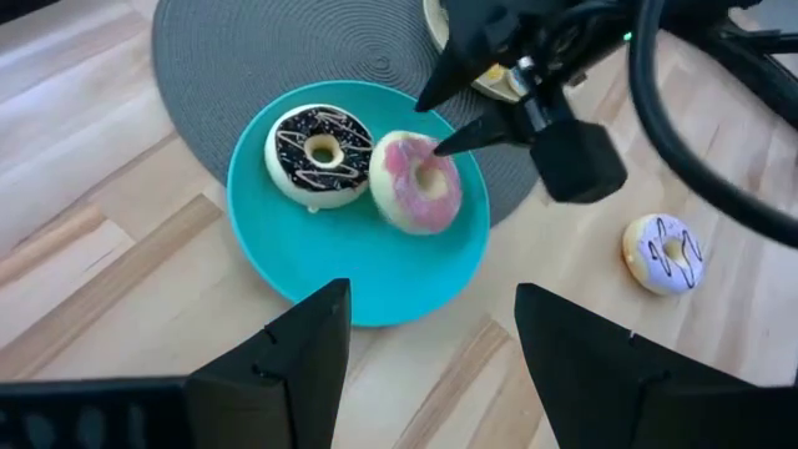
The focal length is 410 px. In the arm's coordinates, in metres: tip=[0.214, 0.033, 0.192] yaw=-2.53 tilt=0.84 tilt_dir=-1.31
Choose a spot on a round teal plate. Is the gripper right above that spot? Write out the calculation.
Round teal plate: pixel (313, 267)
Spot straight below the gripper: (321, 368)
Gap right in the image ≈ -0.012 m
Gap up in the image ≈ 0.065 m
Image right, in the arm's axes = (cos(yaw), sin(yaw)) = (cos(-2.53), sin(-2.53)) = (-0.819, -0.574)
Image up, in the arm's axes = (-sin(yaw), cos(yaw)) = (0.574, -0.819)
Move = gap right · image right + gap up · image up = -0.012 · (-0.819, -0.574) + 0.065 · (0.574, -0.819) = (0.047, -0.046) m
Target = tip + move = (0.214, 0.033) + (0.047, -0.046) = (0.261, -0.013) m
Length of the move = √(0.047² + (-0.046)²) = 0.066 m
Lined up (within 0.02 m)? 0.066 ≥ 0.02, so no
